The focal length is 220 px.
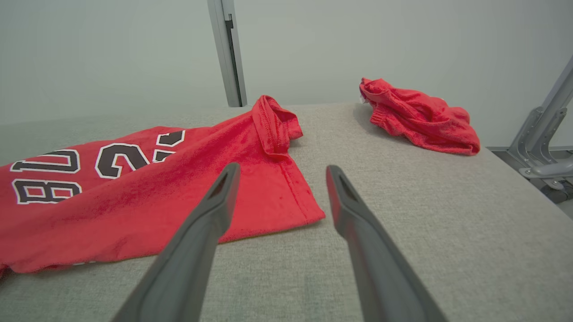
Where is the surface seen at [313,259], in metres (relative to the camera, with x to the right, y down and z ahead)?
(0.022, 0.079, 0.171)

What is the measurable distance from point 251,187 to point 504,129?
0.996m

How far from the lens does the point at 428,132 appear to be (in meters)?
0.285

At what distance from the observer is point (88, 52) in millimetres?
633

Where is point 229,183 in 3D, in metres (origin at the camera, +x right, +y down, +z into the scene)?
(-0.024, 0.010, 0.092)

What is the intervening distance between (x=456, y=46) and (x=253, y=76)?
604 millimetres

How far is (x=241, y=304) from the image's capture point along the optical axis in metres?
0.148

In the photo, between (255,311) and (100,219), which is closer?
(255,311)

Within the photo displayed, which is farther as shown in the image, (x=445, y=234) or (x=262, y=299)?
(x=445, y=234)

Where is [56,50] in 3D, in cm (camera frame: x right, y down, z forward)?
(-69.8, -32.9, 62.7)

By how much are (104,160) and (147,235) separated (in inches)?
4.04

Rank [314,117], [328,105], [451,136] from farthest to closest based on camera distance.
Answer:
[328,105]
[314,117]
[451,136]

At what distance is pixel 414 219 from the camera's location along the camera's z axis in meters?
0.198

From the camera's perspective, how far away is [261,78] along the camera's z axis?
68.4 centimetres

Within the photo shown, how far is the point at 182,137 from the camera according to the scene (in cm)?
26.5

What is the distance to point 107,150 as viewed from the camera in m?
0.227

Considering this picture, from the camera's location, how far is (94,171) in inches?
8.49

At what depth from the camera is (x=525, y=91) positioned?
2.249ft

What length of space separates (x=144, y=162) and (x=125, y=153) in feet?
0.070

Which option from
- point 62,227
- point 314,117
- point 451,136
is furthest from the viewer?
point 314,117

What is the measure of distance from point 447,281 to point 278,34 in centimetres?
65.0

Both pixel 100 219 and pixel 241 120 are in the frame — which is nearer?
pixel 100 219

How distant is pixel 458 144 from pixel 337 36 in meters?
0.472
